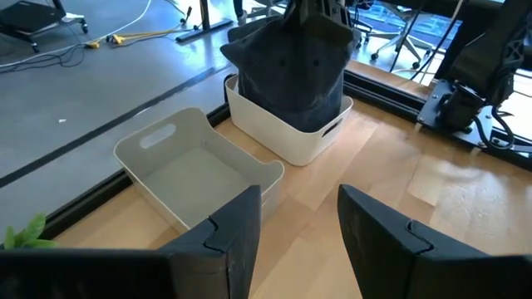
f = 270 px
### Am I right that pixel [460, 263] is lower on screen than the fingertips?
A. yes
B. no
A

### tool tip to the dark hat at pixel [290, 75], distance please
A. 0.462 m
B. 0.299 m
B

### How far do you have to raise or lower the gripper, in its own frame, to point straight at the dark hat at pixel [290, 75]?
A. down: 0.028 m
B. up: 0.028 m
B

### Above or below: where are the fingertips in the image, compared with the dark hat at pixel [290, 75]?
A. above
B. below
B

